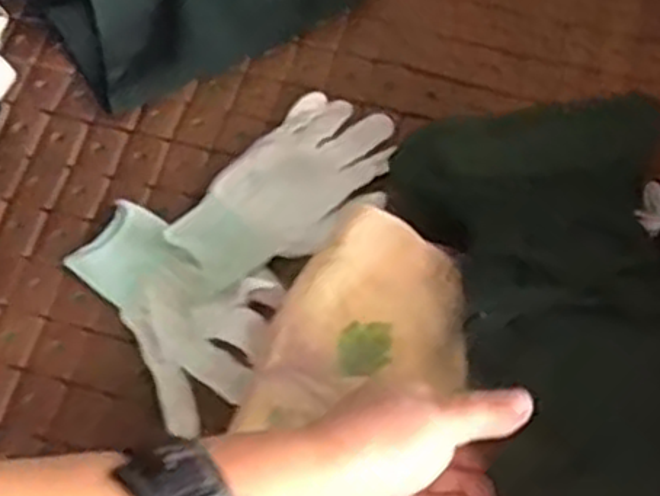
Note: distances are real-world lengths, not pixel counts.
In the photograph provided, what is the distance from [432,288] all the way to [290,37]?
9.82 inches

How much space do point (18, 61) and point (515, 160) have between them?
1.242 feet

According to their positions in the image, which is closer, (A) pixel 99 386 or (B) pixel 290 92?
(A) pixel 99 386

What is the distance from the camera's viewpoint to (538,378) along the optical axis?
52.8cm

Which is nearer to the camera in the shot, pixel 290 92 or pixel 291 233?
pixel 291 233

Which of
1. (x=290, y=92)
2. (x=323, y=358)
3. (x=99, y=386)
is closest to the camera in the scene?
(x=323, y=358)

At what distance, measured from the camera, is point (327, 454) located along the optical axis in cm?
38.9

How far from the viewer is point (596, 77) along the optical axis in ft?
2.380

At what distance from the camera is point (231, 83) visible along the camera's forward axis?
2.330 feet

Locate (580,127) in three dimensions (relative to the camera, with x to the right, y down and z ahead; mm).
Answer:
(158, -76, 601)

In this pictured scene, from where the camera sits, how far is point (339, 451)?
39.2 cm

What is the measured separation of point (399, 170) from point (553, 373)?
0.614ft

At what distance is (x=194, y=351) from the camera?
60.1 cm

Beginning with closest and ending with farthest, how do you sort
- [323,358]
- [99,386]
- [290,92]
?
[323,358]
[99,386]
[290,92]

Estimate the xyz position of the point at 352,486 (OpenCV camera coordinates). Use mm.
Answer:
(9, 98, 397)

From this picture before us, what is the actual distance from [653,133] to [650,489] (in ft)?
0.694

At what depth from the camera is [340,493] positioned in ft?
1.287

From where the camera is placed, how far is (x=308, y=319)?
54.9 centimetres

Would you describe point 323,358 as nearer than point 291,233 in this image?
Yes

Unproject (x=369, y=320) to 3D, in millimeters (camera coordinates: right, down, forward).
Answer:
(23, 42, 563)

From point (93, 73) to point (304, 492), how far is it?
1.354ft

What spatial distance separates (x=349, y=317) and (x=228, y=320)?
8.5 centimetres

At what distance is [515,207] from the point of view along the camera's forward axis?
23.26 inches
